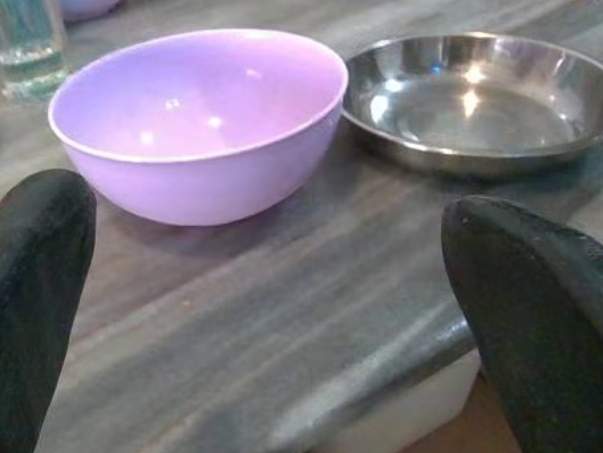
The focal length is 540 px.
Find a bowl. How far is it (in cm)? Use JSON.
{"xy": [198, 128], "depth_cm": 31.5}
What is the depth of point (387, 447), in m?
0.795
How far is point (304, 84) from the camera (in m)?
0.282
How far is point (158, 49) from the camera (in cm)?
31.1
